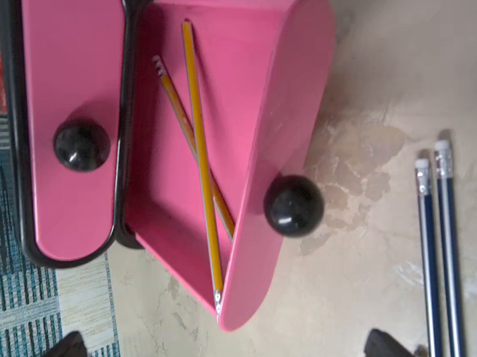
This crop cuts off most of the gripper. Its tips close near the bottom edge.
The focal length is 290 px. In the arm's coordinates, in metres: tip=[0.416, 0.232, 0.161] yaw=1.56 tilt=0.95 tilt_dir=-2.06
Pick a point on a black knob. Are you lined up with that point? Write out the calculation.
Black knob: pixel (293, 204)
Going straight down, the gripper lands at: (407, 259)
Error right in the image: about -0.023 m
Error up in the image: about 0.037 m
Image right, in the arm's axes = (cos(yaw), sin(yaw)) = (cos(1.56), sin(1.56)) = (0.011, 1.000)
Image up, in the arm's axes = (-sin(yaw), cos(yaw)) = (-1.000, 0.011)
Move = error right * image right + error up * image up = -0.023 * (0.011, 1.000) + 0.037 * (-1.000, 0.011) = (-0.037, -0.023) m
Target = tip + move = (0.416, 0.232) + (-0.037, -0.023) = (0.379, 0.209) m
Length of the move = sqrt((-0.037)^2 + (-0.023)^2) = 0.044 m
Lined up (within 0.02 m)? 0.044 >= 0.02, so no
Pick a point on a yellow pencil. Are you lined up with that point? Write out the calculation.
Yellow pencil: pixel (185, 25)
Going straight down, the gripper lands at: (407, 259)
Error right in the image: about -0.118 m
Error up in the image: about 0.148 m
Image right, in the arm's axes = (cos(yaw), sin(yaw)) = (cos(1.56), sin(1.56)) = (0.011, 1.000)
Image up, in the arm's axes = (-sin(yaw), cos(yaw)) = (-1.000, 0.011)
Move = error right * image right + error up * image up = -0.118 * (0.011, 1.000) + 0.148 * (-1.000, 0.011) = (-0.149, -0.116) m
Target = tip + move = (0.416, 0.232) + (-0.149, -0.116) = (0.267, 0.116) m
Length of the move = sqrt((-0.149)^2 + (-0.116)^2) = 0.189 m
Lined up (within 0.02 m)? 0.189 >= 0.02, so no
